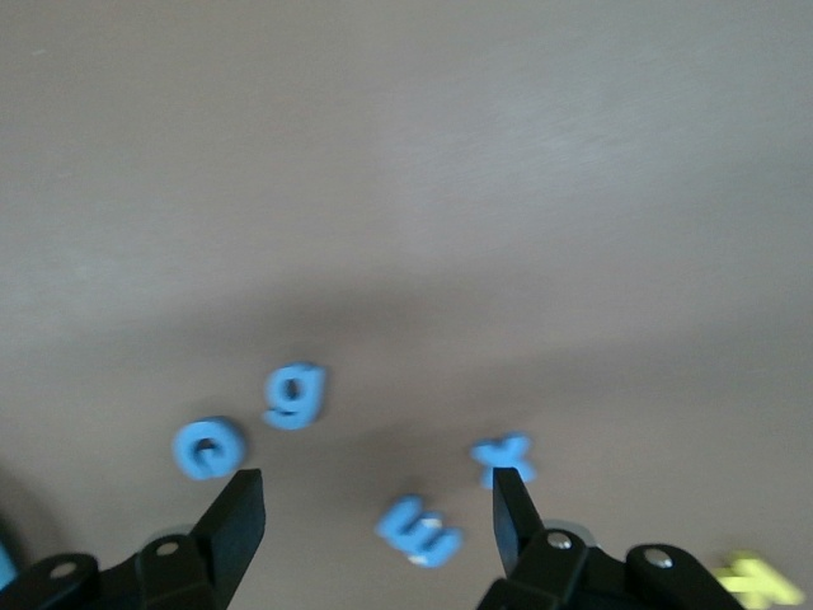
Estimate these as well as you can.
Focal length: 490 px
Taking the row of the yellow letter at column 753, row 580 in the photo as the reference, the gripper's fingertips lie above it.
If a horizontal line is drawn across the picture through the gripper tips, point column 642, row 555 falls below it.
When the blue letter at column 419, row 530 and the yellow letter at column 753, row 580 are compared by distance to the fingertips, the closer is the blue letter.
